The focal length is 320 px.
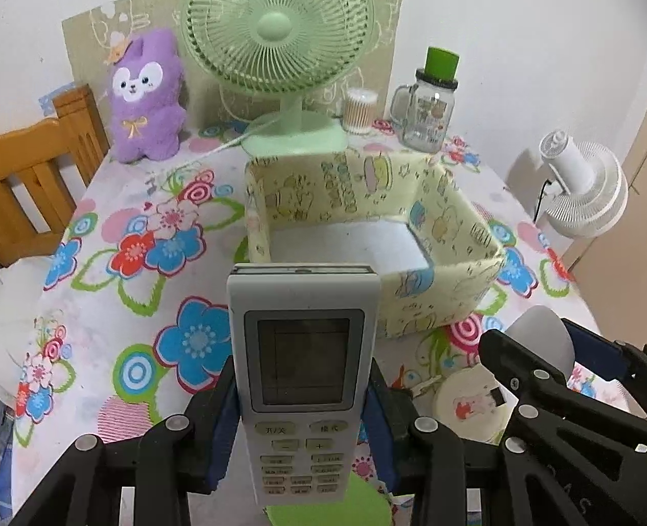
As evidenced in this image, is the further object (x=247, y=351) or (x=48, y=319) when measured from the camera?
(x=48, y=319)

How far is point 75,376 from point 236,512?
0.644 feet

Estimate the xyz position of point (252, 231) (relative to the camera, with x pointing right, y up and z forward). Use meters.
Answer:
(-0.050, 0.022, 0.215)

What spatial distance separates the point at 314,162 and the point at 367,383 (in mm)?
237

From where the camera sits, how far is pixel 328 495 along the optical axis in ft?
0.374

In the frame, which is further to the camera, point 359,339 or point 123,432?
point 123,432

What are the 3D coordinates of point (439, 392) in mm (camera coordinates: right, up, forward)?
(102, -110, 241)

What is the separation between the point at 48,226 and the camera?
1.802 ft

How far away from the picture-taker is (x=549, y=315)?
0.135 m

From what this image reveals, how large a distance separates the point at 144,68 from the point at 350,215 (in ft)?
1.279

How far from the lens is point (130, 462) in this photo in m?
0.057

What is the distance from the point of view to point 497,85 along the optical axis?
0.567 m

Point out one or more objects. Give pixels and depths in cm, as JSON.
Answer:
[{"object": "yellow cartoon-print box", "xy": [443, 293], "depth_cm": 22.6}, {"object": "white air-conditioner remote", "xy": [304, 365], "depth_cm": 9.2}]

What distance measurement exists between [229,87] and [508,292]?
42.5 centimetres

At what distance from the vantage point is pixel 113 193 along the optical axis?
0.388 metres

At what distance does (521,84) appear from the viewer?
56.2 cm

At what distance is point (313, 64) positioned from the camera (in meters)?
0.308

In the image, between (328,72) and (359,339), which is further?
(328,72)
